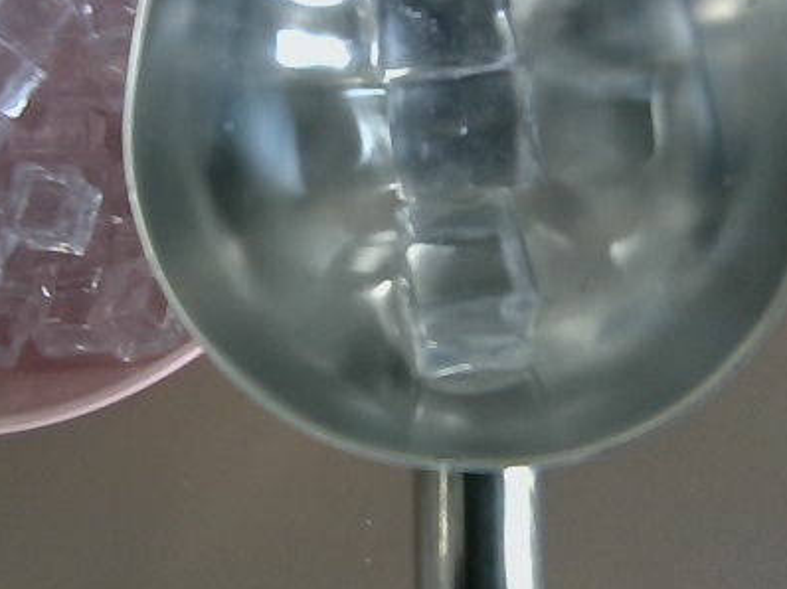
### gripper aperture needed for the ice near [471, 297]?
0.7 inches.

